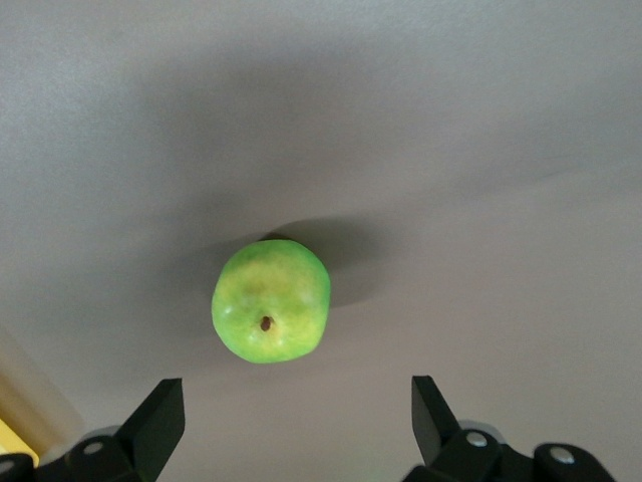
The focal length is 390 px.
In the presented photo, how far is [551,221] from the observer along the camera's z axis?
27.5 cm

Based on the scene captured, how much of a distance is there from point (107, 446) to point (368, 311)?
0.24 metres

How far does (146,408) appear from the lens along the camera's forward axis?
0.12 meters

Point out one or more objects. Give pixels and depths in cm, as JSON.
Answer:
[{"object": "apple", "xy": [270, 313], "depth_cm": 24.1}]

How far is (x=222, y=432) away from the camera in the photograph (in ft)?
1.32

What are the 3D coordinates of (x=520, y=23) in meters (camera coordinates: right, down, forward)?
(0.110, -0.123, 0.216)

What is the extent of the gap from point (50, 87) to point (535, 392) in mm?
454

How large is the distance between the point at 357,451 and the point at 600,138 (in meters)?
0.36

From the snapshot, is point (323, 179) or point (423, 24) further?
point (323, 179)

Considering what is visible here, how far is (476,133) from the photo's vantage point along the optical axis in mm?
246

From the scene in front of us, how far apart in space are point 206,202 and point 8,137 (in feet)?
0.44

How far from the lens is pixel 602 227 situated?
276 mm

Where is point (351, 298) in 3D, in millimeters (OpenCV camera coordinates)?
(23, 45, 314)

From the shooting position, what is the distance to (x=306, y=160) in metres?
0.26

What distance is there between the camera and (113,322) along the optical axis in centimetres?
33.3

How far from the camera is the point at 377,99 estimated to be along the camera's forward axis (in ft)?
0.78

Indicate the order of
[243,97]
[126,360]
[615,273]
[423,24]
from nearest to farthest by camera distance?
[423,24]
[243,97]
[615,273]
[126,360]

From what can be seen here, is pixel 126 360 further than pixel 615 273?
Yes
